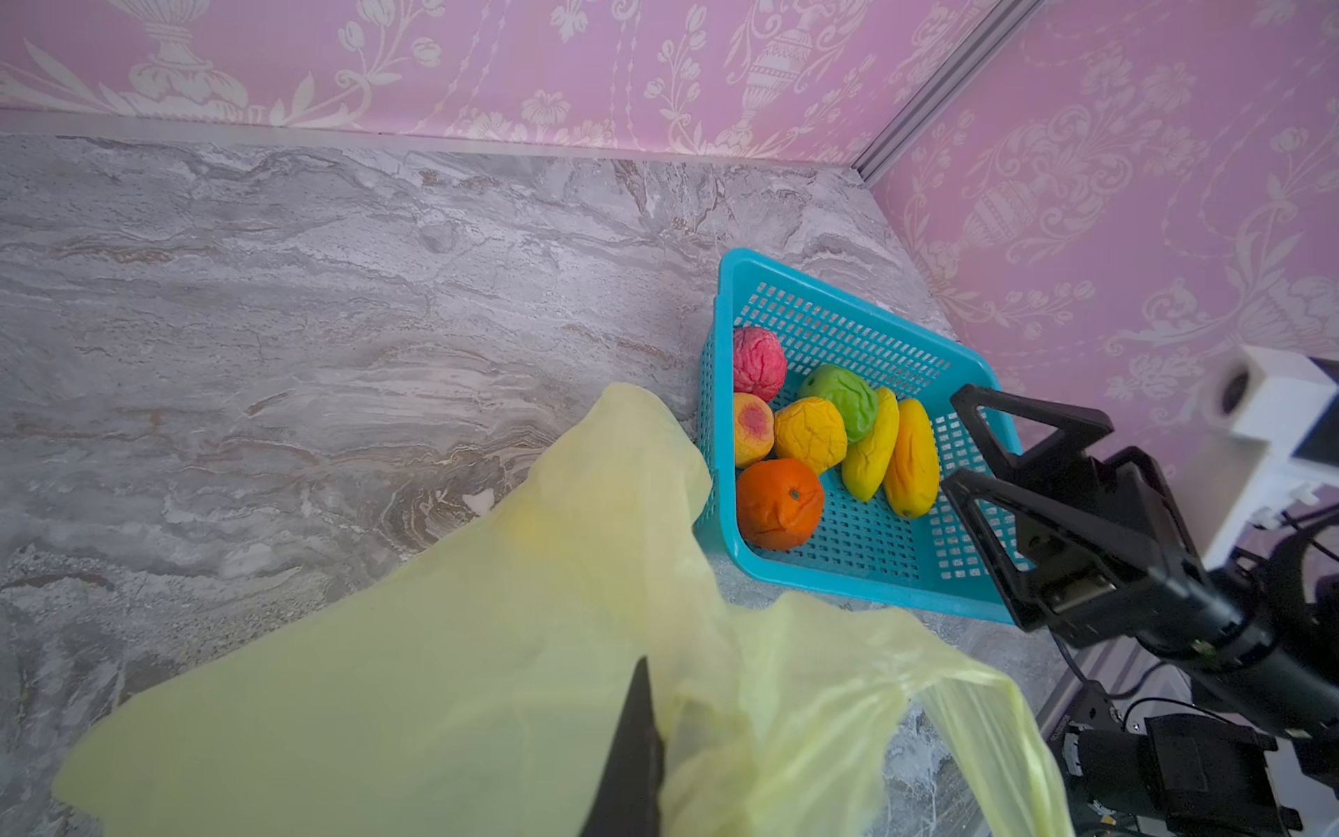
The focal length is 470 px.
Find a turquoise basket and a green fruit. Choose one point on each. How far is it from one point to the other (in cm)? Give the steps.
Turquoise basket: pixel (872, 556), depth ≈ 47.6 cm
Green fruit: pixel (834, 385), depth ≈ 45.9 cm
Offset across the image ≈ 16.7 cm
Depth offset = 47.6 - 45.9 = 1.7 cm
Straight-line distance = sqrt(offset across the image^2 + depth offset^2) = sqrt(16.7^2 + 1.7^2) = 16.8 cm
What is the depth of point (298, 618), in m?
0.272
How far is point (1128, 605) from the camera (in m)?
0.210
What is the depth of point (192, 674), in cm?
23.9
